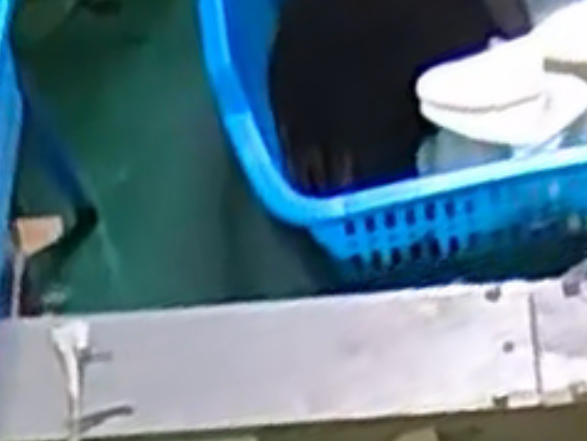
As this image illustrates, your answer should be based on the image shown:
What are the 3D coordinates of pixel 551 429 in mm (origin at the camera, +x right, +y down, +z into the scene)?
(184, 150, 1173)

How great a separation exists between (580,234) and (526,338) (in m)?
0.330

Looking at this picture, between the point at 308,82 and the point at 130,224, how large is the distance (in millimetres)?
245

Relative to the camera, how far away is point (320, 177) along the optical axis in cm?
147.3

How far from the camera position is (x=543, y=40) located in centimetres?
149.5

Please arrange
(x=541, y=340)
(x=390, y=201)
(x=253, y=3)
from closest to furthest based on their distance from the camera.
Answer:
(x=541, y=340), (x=390, y=201), (x=253, y=3)

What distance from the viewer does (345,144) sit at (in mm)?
1476

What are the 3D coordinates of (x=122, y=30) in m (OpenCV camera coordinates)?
(-0.174, -0.194, 1.716)

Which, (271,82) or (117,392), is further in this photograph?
(271,82)

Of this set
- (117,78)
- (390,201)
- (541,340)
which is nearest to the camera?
(541,340)

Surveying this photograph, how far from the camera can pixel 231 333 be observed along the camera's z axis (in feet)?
3.945

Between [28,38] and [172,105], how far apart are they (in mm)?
241

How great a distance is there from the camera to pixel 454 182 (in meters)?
1.357

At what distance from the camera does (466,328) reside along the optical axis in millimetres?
1174

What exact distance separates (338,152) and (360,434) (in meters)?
0.361

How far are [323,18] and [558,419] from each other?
49.6 cm

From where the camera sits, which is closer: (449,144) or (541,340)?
(541,340)

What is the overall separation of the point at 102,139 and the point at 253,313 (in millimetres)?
487

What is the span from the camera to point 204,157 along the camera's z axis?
5.172 ft

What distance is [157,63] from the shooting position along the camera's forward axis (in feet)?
5.411

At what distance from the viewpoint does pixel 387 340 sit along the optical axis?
1178 millimetres

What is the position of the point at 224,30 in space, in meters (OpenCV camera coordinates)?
(-0.061, -0.169, 1.484)

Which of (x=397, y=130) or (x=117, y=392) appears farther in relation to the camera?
(x=397, y=130)
